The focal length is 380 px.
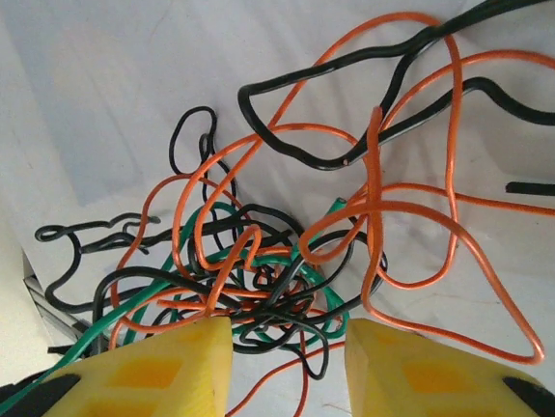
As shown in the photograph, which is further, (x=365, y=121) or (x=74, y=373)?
(x=365, y=121)

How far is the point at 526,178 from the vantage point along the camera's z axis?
9.0 cm

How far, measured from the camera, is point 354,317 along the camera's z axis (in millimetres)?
148

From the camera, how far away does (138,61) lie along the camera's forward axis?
176 millimetres

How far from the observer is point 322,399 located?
0.186 m

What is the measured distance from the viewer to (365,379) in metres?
0.074

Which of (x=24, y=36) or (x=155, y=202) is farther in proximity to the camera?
(x=24, y=36)

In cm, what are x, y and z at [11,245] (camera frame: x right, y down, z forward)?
(-42.7, 5.9, 61.0)

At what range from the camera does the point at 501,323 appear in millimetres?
109

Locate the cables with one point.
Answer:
(266, 267)

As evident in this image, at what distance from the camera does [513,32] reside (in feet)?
0.263

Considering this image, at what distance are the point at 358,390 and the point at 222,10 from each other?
0.125m

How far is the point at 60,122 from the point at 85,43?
86 mm

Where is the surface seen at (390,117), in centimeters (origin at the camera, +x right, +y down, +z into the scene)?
(3.0, -2.4, 9.9)

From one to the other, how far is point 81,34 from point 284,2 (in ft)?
0.462

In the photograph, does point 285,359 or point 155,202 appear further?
point 155,202

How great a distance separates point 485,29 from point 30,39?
0.896 feet

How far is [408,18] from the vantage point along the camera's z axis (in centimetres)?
9.2
